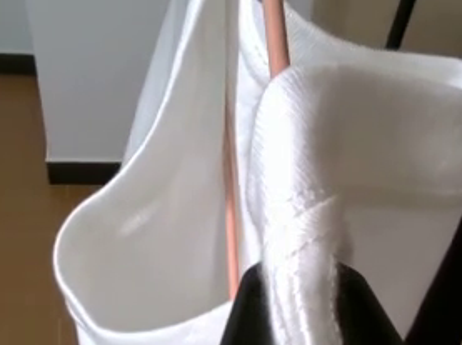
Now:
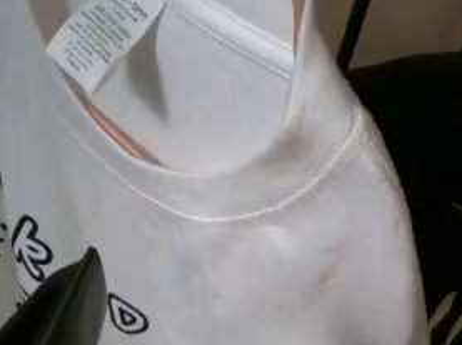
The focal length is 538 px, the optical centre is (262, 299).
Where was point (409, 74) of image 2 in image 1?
hidden
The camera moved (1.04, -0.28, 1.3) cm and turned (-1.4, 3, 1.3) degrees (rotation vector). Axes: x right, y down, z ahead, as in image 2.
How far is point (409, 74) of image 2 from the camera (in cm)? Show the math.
In image 1: hidden, so can't triangulate
Depth by eye ≈ 41.6 cm
